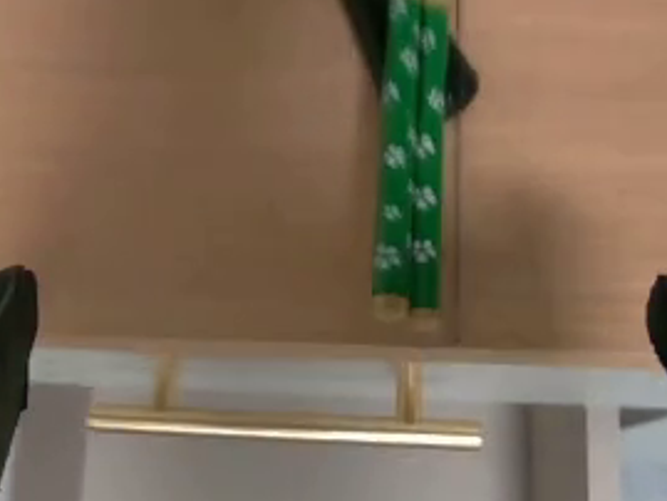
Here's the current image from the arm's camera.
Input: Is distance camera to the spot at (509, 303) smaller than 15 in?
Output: yes
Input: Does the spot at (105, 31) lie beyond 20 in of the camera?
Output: no
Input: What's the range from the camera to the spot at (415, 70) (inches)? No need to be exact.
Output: 8 in
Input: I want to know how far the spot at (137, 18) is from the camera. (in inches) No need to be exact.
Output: 9 in
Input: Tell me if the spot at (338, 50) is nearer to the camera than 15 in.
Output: yes
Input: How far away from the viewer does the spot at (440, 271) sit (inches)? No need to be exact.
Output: 8 in
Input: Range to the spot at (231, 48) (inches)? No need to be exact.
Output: 9 in
